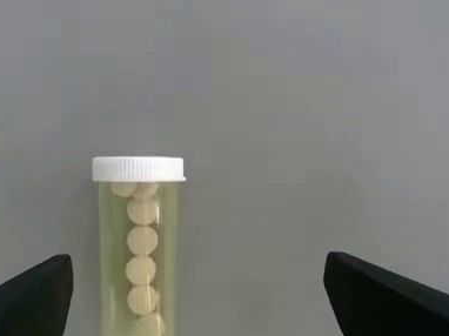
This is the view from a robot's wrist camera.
Reading the photo row by row from the bottom, which of the yellow-green bottle seen at column 131, row 321 or the white cap seen at column 115, row 169 would you reach first?
the yellow-green bottle

If the photo is rotated 90 degrees clockwise, which ends up farther right: the white cap seen at column 115, row 169 or the yellow-green bottle seen at column 131, row 321?
the white cap

If the camera were level and pointing due south, would the yellow-green bottle seen at column 131, row 321 be toward the east or west?
east

